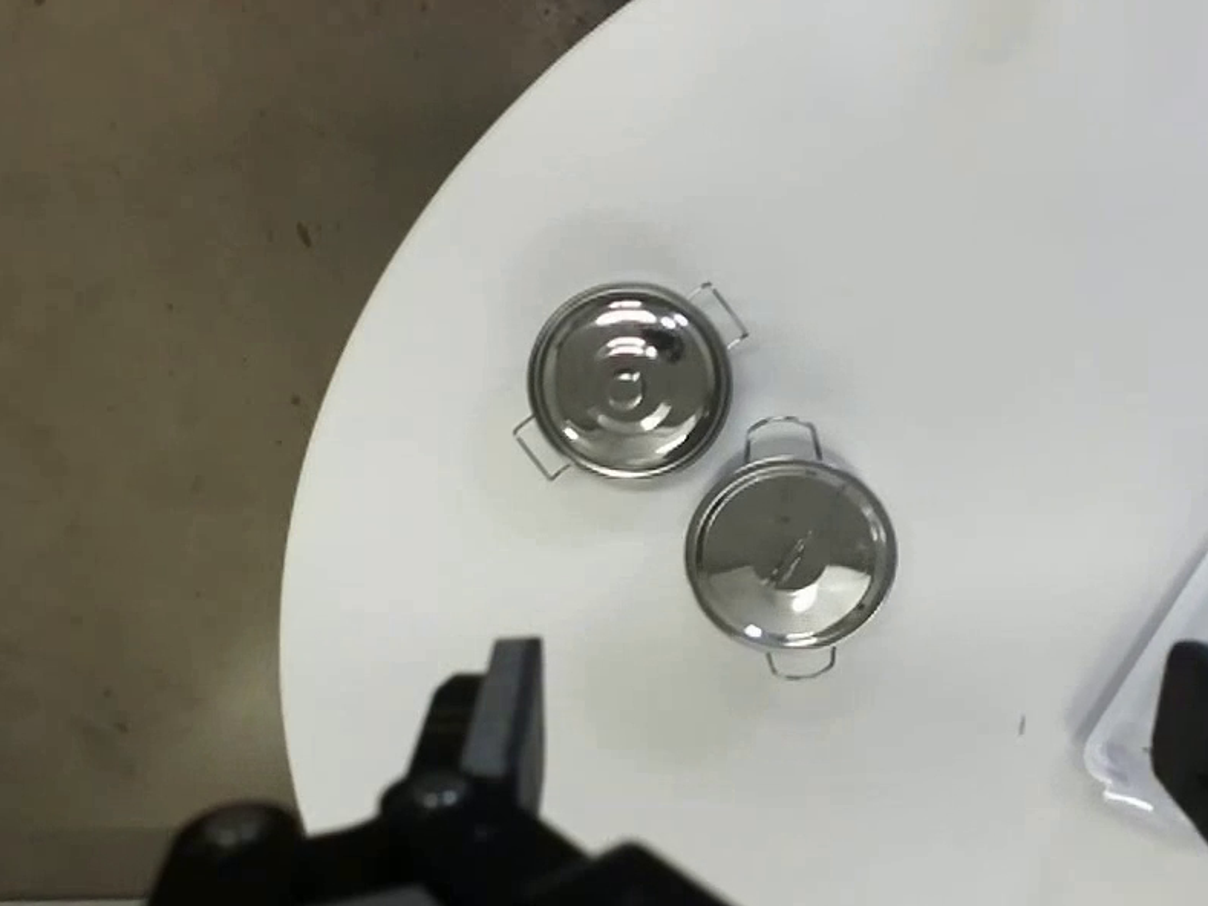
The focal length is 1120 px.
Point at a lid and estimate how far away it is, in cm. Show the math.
Location: (630, 357)
Edge pixels: (528, 381), (729, 381)
Apparent span = 729 - 528 = 201 px
True span: about 10.1 cm
Distance = focal length * true span / apparent span = 1120 * 10.1 / 201 = 56.3 cm
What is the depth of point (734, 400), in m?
0.586
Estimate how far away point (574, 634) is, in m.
0.636
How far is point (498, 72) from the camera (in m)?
1.257
